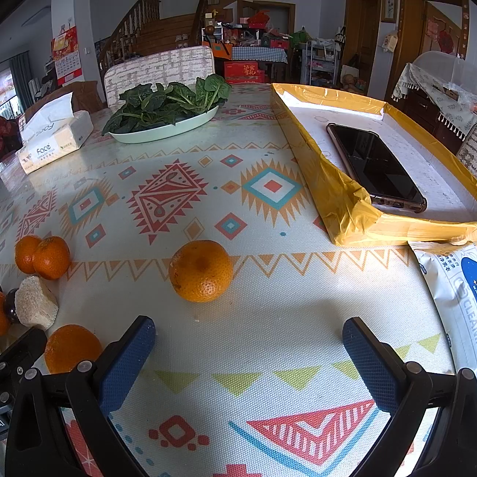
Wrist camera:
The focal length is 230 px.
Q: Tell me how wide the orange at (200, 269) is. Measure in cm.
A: 3 cm
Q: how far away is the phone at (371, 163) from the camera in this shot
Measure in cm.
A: 19 cm
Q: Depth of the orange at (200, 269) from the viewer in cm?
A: 10 cm
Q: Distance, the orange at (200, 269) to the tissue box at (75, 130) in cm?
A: 36 cm
